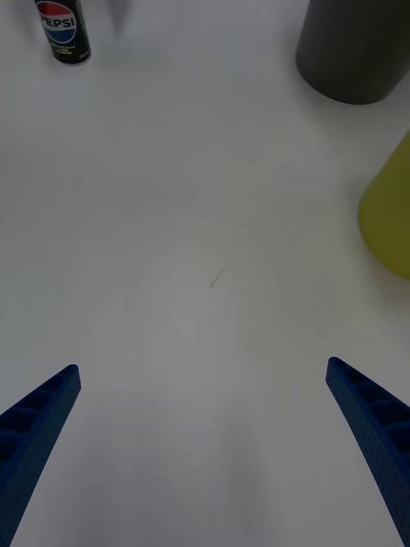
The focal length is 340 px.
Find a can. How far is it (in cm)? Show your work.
Pixel: (64, 30)
Edges: (45, 35), (84, 25)
Apparent span = sqrt((84 - 45)^2 + (35 - 25)^2) = 40 px
True span: about 4.9 cm
Depth = focal length * true span / apparent span = 340 * 4.9 / 40 = 41.7 cm
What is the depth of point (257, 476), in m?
0.291
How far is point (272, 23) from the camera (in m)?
0.532
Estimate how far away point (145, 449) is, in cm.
28.9
